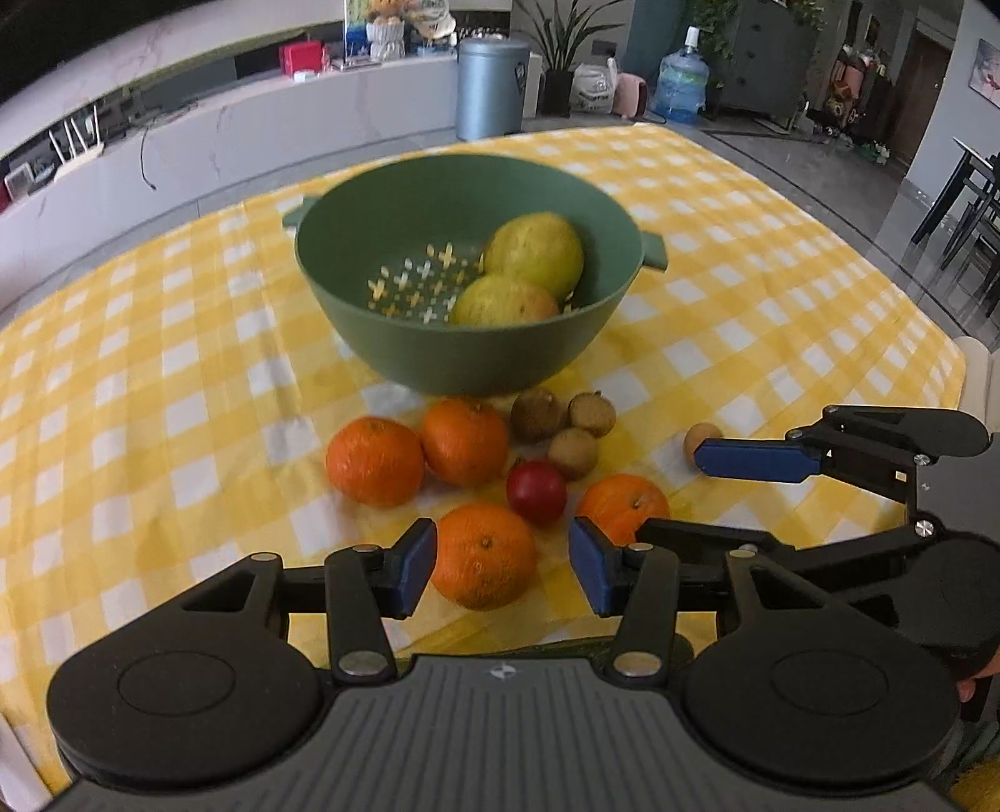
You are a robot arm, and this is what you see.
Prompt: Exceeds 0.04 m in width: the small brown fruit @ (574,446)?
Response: No.

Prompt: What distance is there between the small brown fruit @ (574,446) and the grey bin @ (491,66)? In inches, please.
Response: 60.8

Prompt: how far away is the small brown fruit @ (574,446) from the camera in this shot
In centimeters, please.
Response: 23.0

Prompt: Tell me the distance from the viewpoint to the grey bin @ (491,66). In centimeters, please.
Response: 122.6

